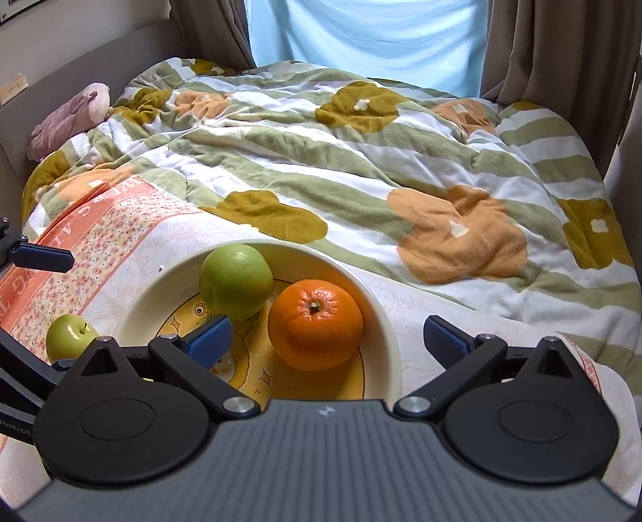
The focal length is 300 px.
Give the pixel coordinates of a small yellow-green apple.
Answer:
[69,336]

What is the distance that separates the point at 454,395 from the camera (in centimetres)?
6.0

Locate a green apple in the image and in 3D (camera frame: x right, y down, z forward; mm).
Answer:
(236, 281), at (-56, 22, 184)

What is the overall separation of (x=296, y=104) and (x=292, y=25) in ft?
2.389

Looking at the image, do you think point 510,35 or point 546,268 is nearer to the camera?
point 546,268

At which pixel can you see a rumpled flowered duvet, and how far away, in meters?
(361, 169), 0.634 meters

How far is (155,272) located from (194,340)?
0.200 m

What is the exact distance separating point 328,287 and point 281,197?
448mm

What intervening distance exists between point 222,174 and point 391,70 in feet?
3.079

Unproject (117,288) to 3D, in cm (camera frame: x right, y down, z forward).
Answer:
(-20.7, 4.1, 24.6)

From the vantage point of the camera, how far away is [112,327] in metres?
0.216

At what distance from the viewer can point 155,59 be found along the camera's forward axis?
3.574 feet

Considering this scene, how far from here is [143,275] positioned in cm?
25.6

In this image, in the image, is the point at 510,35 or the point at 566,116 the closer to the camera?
the point at 510,35

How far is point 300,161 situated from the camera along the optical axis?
68.8 centimetres

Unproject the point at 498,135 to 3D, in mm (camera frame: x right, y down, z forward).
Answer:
(536, -344, 767)

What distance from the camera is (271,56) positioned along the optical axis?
134.0 cm

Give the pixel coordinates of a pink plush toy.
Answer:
(68,119)

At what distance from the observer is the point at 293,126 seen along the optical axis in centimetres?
77.6

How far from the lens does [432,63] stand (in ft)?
3.455

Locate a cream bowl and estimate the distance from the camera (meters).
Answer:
(385,341), 0.169 meters

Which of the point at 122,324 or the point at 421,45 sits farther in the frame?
the point at 421,45
